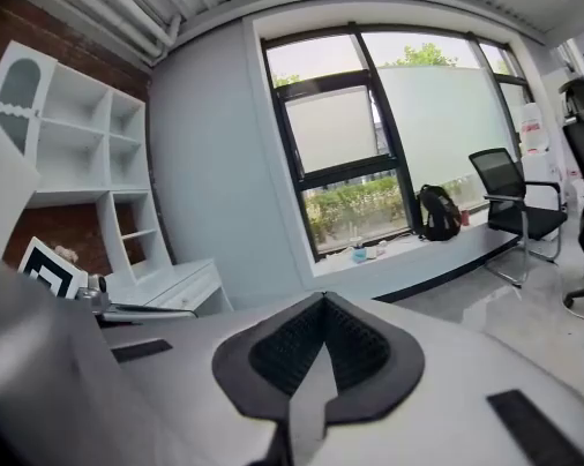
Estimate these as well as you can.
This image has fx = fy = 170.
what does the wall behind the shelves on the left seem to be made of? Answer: reddish-brown brick
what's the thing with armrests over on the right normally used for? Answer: it's a chair, used for sitting on.
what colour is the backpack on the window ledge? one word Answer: black
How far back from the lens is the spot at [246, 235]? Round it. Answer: 123 centimetres
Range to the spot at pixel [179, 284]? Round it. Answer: 73 centimetres
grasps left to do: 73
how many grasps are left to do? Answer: 73 grasps
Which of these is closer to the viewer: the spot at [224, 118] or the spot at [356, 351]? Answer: The spot at [356, 351]
